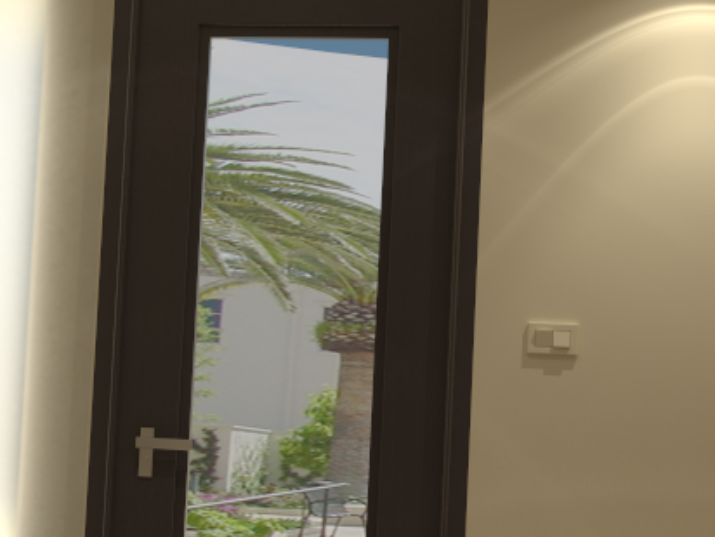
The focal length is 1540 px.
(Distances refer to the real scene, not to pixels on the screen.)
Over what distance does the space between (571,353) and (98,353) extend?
1.25 meters

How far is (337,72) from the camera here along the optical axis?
4.15 metres

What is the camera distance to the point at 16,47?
13.8ft

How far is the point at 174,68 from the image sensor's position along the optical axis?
13.7ft

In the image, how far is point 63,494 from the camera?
406 cm

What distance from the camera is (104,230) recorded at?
4138 millimetres

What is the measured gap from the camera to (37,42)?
4195 millimetres

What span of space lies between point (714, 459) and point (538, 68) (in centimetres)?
109

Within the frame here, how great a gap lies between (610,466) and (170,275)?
1.26 m

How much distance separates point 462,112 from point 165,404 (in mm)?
1100

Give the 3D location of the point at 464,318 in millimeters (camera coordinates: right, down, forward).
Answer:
(275, 131, 3986)

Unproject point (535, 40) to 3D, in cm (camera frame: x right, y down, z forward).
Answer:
(46, -59, 403)

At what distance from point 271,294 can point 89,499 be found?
73cm

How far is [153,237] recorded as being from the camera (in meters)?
4.14

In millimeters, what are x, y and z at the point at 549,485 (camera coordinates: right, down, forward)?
(488, 553, 3917)

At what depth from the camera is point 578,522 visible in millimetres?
3898

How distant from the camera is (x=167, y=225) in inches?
163

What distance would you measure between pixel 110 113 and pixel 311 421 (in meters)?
0.99
